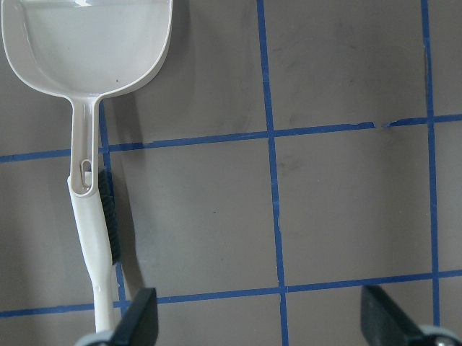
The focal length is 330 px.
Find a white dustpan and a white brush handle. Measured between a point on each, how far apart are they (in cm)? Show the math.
White dustpan: at (84, 52), depth ≈ 47.5 cm
White brush handle: at (87, 207), depth ≈ 44.4 cm
Difference across the image ≈ 21.9 cm
Depth difference = 47.5 − 44.4 = 3.1 cm
Distance = √(difference across the image² + depth difference²) = √(21.9² + 3.1²) = 22.1 cm
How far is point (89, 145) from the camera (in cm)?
42.2
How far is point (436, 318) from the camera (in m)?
0.517
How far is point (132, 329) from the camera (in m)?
0.111
